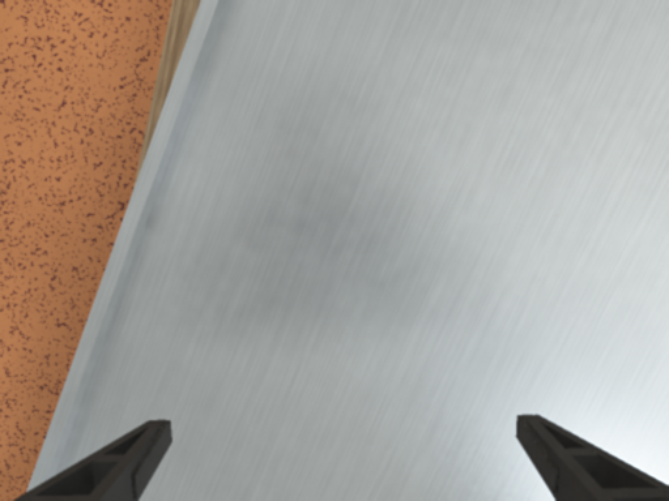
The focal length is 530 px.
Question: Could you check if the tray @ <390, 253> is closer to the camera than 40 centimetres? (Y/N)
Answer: Y

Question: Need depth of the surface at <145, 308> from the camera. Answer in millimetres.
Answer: 175 millimetres

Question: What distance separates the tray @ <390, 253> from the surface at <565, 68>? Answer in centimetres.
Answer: 8.0 centimetres

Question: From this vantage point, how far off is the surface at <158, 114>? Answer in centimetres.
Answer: 16.7 centimetres

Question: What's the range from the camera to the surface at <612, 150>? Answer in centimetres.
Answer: 17.0 centimetres

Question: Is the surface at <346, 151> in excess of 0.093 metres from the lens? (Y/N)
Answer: Y

